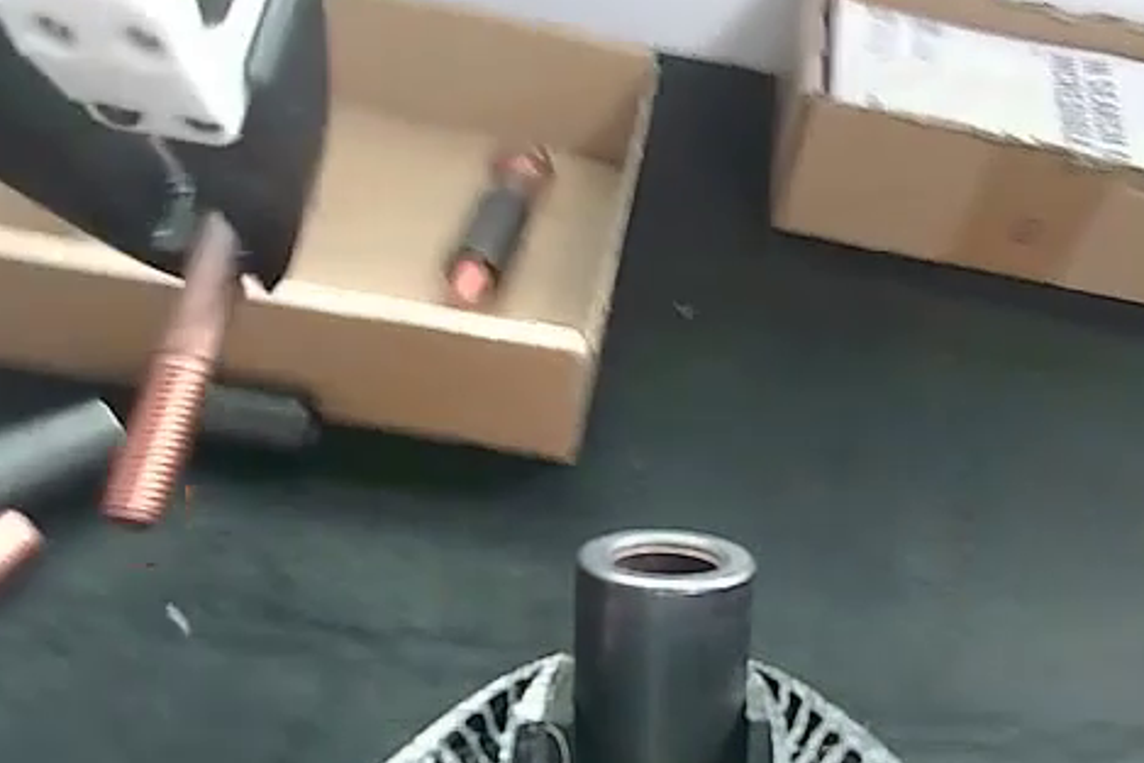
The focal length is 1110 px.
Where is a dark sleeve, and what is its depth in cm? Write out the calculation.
Location: (664, 674)
Endpoints: (574, 705), (749, 722)
Span in pixels = sqrt((749 - 574)^2 + (722 - 705)^2) = 176 px
True span ≈ 1.9 cm
Distance from the camera = focal length * true span / span in pixels = 1110 * 1.9 / 176 = 12.0 cm
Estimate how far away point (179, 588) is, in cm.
26.7
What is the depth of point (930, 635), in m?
0.295
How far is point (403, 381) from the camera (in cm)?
28.1
